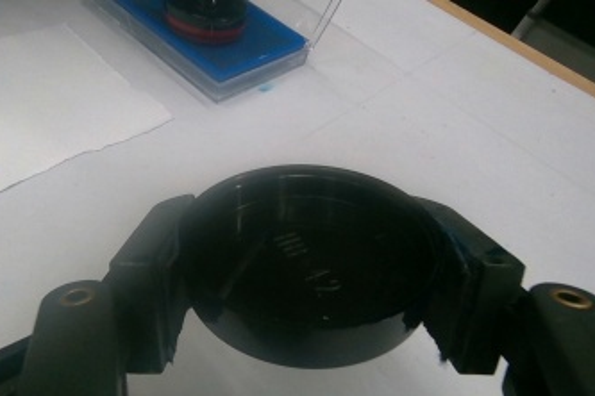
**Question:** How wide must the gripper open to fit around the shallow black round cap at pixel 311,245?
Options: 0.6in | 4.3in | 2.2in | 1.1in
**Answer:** 2.2in

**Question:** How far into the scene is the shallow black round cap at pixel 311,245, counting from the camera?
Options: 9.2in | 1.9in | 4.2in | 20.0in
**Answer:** 4.2in

